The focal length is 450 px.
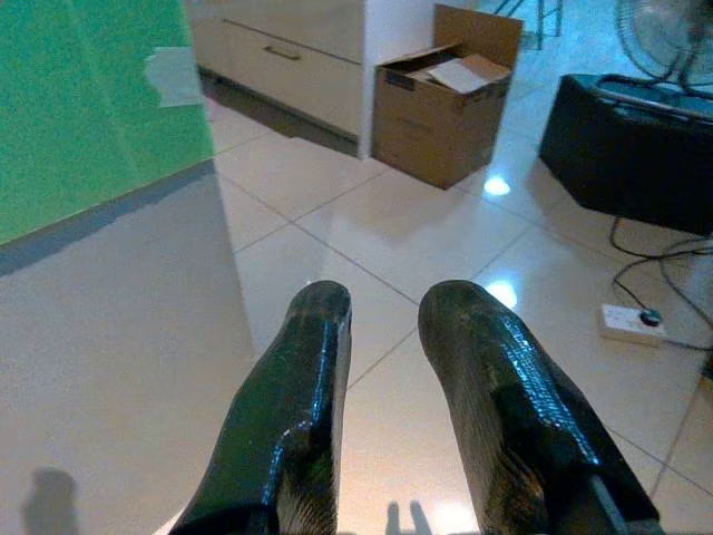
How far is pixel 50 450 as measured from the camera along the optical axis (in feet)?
1.439

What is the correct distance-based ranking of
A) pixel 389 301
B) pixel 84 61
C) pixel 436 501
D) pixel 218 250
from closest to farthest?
1. pixel 84 61
2. pixel 218 250
3. pixel 436 501
4. pixel 389 301

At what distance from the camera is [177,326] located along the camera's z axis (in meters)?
0.479

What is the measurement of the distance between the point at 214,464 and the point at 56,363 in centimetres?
42.0

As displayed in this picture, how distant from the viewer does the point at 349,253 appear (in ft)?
3.685

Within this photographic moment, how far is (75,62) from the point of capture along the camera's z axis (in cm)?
29.5

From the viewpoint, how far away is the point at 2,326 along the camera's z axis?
34.6 centimetres

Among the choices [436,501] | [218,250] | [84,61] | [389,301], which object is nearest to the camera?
[84,61]

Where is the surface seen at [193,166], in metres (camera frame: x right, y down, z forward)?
(-0.144, -0.084, 0.397)

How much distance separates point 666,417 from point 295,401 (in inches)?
39.70

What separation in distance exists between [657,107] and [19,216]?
1336mm

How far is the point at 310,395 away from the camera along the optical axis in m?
0.062

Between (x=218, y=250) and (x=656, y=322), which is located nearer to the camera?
(x=218, y=250)

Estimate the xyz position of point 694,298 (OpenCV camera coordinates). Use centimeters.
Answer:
(76.9, 8.2, 102.5)

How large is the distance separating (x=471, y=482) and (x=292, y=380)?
0.037 meters

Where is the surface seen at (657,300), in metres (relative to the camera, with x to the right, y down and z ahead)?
(0.684, 0.086, 1.021)

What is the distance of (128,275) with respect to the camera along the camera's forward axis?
16.06 inches

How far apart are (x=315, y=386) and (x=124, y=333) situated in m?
0.432

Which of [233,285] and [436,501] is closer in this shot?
[233,285]

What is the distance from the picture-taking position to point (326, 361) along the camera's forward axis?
68 millimetres

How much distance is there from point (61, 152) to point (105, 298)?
142 mm

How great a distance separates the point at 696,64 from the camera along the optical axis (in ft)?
3.697

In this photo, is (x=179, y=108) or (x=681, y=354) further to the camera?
(x=681, y=354)
